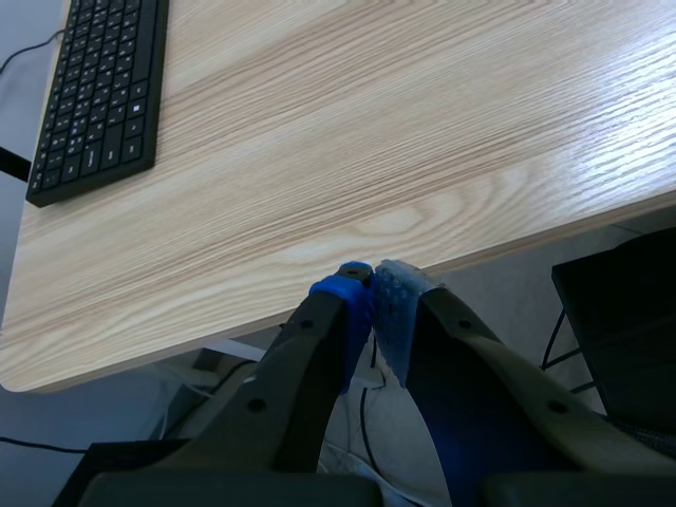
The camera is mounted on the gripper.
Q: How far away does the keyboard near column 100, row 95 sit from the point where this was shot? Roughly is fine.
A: 338 millimeters
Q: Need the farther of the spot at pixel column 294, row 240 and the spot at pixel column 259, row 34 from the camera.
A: the spot at pixel column 259, row 34
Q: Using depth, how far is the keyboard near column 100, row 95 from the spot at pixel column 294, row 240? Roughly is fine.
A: 239 millimeters
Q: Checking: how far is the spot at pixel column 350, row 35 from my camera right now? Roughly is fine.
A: 268 millimeters
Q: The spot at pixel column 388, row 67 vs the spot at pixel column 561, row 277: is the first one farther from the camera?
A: no
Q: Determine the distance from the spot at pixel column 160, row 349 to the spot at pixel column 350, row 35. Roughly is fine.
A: 230 millimeters
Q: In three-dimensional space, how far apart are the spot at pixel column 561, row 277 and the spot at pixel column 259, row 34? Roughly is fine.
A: 332 millimeters
